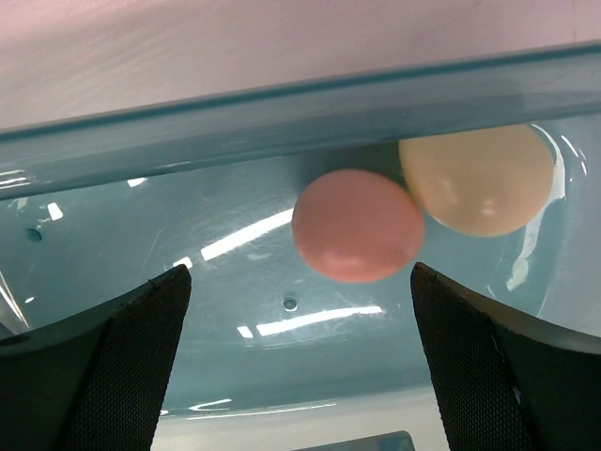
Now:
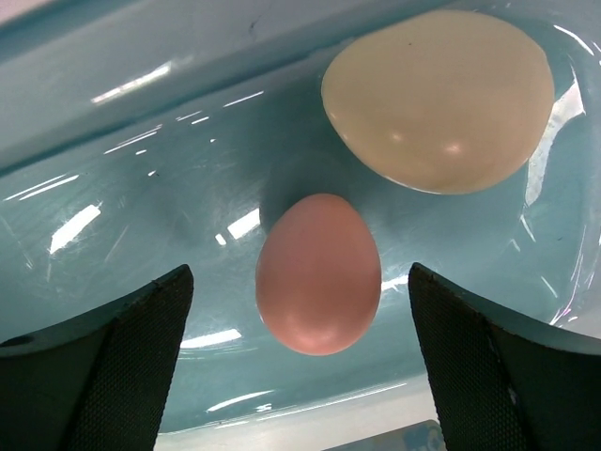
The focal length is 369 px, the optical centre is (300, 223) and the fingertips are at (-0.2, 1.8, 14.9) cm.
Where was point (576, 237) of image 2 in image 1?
[542, 288]
